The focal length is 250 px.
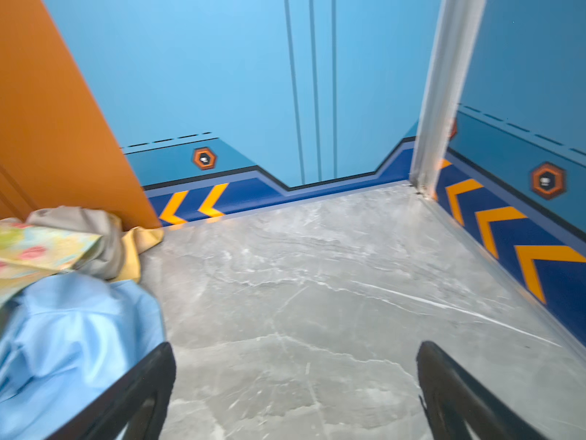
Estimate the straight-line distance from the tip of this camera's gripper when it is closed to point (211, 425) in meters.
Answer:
0.233

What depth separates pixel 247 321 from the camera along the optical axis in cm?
33.6

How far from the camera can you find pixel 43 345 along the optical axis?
271 mm

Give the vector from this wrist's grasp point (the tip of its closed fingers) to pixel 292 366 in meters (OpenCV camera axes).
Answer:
(0.000, 0.110, 0.193)

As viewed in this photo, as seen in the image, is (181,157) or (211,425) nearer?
(211,425)

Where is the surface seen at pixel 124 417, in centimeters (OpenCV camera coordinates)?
(-4.6, 5.1, 7.0)

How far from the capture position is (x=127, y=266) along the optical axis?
0.418 metres

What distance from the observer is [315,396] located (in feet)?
0.867

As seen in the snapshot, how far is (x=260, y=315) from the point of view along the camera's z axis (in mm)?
341

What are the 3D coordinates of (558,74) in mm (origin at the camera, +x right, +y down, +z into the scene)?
(316, -162, 285)

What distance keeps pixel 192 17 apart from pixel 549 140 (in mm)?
507

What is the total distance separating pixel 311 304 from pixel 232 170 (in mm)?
295

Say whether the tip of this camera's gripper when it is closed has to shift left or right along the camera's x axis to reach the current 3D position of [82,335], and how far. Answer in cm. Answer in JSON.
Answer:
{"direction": "left", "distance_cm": 23.2}

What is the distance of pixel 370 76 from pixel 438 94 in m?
0.131

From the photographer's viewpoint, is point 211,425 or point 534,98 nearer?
point 211,425

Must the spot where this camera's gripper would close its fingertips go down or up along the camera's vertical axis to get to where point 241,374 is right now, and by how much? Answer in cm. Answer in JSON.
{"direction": "down", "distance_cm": 11.8}

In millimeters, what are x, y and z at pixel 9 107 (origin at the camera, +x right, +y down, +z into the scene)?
(-439, -162, 381)

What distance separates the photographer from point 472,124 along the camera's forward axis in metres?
0.417

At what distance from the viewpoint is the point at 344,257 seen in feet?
1.310

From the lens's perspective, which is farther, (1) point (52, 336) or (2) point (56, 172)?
(2) point (56, 172)

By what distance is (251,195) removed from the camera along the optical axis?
0.539 metres

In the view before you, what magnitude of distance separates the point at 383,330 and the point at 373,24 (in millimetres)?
432

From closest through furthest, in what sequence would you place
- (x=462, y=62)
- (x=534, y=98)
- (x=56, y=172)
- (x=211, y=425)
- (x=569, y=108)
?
(x=211, y=425), (x=569, y=108), (x=534, y=98), (x=462, y=62), (x=56, y=172)

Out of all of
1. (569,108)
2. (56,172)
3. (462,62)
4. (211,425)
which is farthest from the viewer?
(56,172)

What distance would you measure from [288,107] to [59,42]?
340 millimetres

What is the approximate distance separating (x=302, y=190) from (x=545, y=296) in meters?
0.426

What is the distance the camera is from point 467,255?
37.3 centimetres
